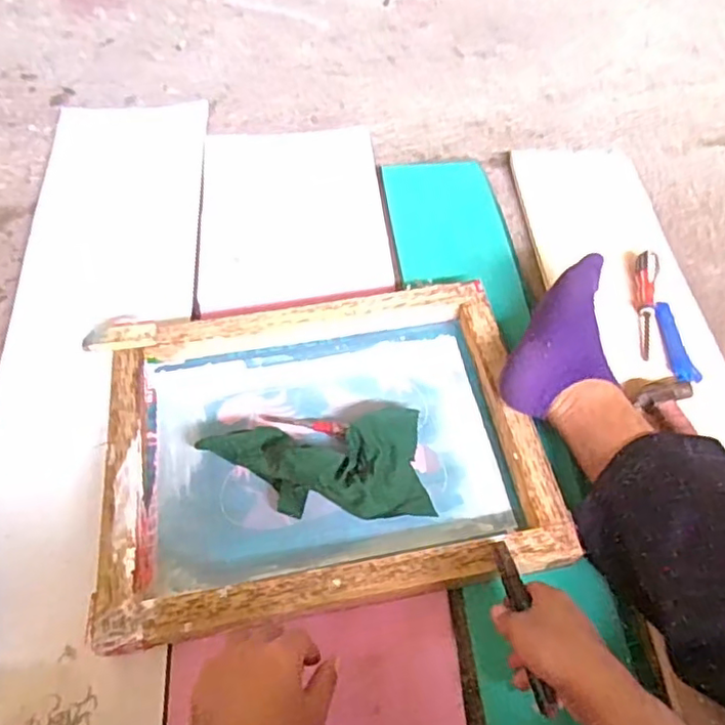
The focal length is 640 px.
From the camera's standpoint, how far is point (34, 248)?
890 mm

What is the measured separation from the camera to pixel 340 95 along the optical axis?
109.2cm

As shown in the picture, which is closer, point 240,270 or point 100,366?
point 100,366

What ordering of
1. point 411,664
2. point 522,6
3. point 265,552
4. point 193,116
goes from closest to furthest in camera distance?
point 411,664
point 265,552
point 193,116
point 522,6

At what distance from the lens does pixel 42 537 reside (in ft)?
2.19

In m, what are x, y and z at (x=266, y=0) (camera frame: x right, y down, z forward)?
(-0.185, -0.698, 1.229)

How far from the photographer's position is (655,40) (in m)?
1.18

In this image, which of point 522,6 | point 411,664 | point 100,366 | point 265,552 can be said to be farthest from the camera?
point 522,6

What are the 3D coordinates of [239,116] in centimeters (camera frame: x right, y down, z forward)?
(-20.5, -41.0, 106.2)

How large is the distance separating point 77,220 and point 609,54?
96.7 centimetres

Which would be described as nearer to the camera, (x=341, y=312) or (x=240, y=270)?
(x=341, y=312)

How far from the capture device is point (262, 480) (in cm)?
70.9

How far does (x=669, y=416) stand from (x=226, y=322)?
0.53 m

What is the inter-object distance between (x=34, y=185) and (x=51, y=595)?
622 millimetres

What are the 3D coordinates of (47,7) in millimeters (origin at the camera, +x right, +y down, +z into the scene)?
(-588, -663, 1191)

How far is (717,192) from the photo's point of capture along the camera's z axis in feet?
3.17

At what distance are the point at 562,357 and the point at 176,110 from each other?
753 millimetres

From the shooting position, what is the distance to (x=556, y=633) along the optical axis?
489 mm

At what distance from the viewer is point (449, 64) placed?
1148 millimetres

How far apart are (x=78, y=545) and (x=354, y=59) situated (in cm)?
91.7

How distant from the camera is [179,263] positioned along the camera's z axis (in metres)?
0.88

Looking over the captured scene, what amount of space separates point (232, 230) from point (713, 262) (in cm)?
68.2

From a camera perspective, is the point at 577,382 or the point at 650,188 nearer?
the point at 577,382
